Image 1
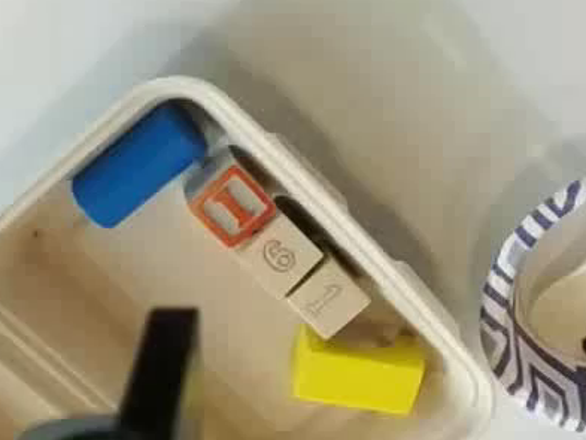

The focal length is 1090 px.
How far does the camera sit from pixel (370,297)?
Around 20.8 inches.
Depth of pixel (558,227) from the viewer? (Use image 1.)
Around 21.5 inches.
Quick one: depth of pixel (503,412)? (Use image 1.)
Around 23.6 inches.
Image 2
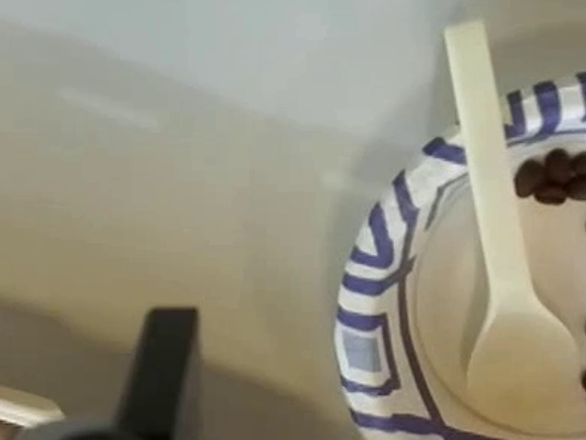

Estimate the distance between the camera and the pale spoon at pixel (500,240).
Around 12.1 inches.
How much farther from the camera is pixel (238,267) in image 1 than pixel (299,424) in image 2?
7.3 inches.
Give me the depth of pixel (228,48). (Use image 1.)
Around 19.9 inches.
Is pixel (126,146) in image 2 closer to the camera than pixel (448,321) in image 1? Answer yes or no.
Yes.
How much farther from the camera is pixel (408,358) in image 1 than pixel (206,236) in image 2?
8.0 inches.
